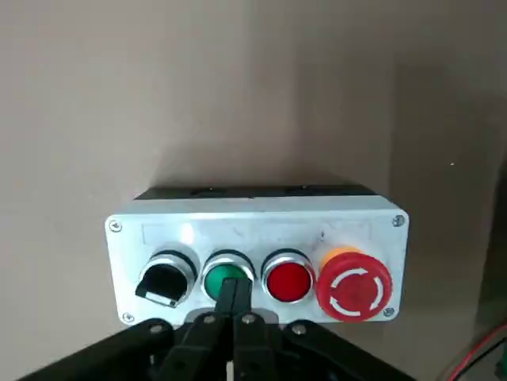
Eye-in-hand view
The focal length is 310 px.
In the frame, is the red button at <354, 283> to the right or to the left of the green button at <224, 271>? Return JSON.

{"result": "right"}

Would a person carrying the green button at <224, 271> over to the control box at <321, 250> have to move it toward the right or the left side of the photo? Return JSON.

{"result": "right"}

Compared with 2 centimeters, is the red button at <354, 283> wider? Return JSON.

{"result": true}

